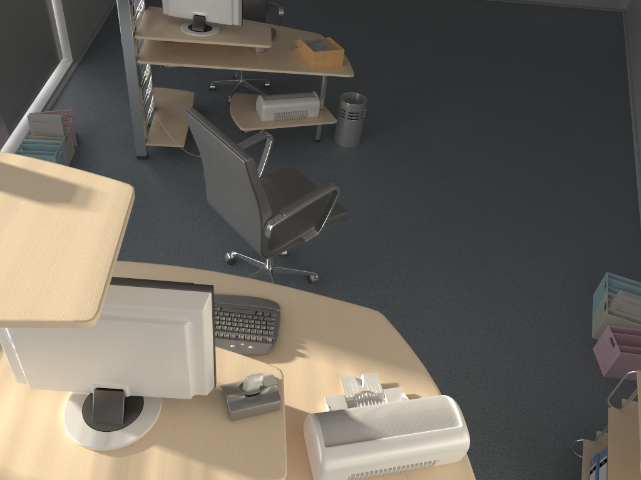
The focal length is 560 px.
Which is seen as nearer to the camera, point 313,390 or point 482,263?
point 313,390

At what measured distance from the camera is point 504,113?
514cm

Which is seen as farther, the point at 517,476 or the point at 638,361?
the point at 638,361

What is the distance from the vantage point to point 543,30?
713 centimetres

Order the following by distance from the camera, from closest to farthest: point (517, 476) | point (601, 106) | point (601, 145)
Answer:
point (517, 476) → point (601, 145) → point (601, 106)

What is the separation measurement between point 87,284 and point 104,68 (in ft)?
15.0

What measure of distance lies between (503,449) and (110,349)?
1892 millimetres

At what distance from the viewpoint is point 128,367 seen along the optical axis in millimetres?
1365

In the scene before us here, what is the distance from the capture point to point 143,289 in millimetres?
1250

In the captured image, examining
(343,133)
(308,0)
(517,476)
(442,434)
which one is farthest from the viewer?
(308,0)

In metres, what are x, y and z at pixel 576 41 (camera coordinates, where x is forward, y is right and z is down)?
(6.92, 3.19, -2.48)

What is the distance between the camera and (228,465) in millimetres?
1384

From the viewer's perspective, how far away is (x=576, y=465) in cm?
247

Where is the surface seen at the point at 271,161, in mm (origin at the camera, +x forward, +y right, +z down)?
(4104, -359, -581)

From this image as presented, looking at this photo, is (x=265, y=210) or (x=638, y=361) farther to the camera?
(x=638, y=361)

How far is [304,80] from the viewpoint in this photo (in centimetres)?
523

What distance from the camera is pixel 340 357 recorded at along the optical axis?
6.15 ft

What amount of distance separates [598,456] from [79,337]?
6.82 ft

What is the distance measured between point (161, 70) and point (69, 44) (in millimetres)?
785

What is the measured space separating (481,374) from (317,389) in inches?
52.6

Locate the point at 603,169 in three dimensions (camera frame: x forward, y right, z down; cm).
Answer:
(453, 231, -58)

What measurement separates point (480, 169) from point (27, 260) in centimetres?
378

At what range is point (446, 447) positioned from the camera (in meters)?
1.52
